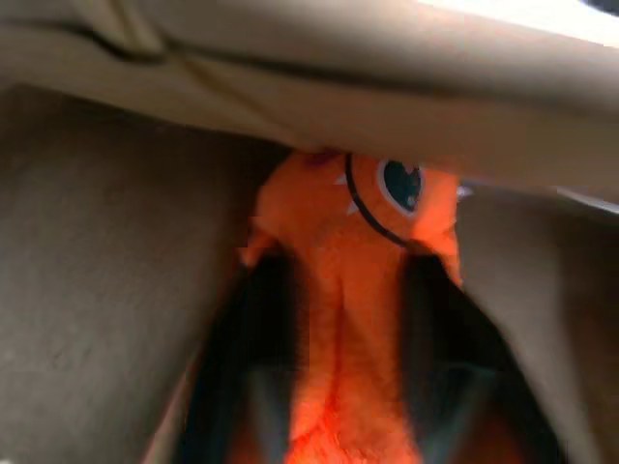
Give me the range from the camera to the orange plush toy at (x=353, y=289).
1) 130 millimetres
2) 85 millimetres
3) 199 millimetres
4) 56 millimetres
2
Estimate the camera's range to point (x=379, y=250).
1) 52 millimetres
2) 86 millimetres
2
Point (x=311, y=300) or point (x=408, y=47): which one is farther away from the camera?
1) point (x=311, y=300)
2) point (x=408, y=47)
1
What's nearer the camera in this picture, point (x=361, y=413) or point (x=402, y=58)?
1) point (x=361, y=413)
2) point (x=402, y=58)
2
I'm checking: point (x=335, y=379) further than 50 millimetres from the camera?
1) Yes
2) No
1
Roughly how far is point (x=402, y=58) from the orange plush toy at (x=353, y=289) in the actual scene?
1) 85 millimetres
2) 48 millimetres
2
